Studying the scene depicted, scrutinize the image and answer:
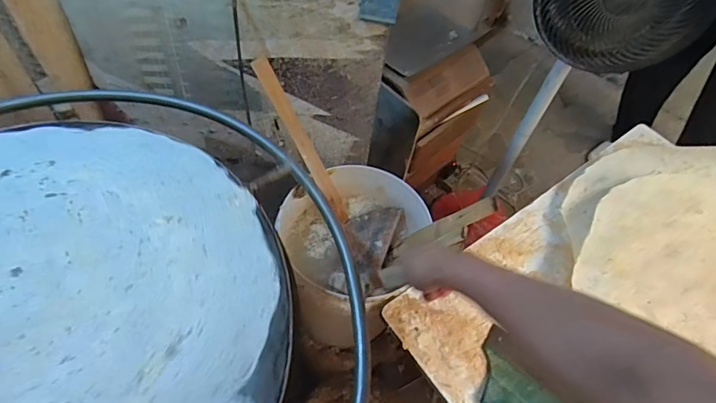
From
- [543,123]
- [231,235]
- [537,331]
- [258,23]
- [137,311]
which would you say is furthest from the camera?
[543,123]

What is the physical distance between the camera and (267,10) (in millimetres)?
775

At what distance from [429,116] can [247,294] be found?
87.4cm

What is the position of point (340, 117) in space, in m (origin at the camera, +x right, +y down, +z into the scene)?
(-0.039, -0.183, 0.952)

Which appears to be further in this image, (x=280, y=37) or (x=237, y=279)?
(x=280, y=37)

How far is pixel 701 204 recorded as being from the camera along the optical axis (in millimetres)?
878

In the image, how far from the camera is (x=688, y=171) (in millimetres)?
912

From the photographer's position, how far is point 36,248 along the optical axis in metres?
0.530

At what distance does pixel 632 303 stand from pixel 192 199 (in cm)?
69.8

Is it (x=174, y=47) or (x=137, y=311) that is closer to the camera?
(x=137, y=311)

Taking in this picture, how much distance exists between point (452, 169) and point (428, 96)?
0.539 meters

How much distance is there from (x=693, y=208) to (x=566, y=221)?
9.83 inches

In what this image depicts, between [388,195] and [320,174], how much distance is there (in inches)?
6.26

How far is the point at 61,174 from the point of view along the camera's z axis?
600mm

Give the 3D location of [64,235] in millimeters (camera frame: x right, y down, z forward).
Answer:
(-373, 43, 545)

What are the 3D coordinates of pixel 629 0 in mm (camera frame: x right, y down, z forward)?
(470, -350, 780)

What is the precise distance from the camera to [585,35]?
840 mm

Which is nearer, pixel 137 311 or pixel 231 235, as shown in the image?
pixel 137 311

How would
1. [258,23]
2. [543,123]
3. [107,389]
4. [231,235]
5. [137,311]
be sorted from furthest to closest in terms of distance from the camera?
[543,123]
[258,23]
[231,235]
[137,311]
[107,389]

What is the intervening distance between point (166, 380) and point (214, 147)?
2.154 ft

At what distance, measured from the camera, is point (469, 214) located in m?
0.751

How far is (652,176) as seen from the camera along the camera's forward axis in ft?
2.869

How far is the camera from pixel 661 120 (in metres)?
2.104
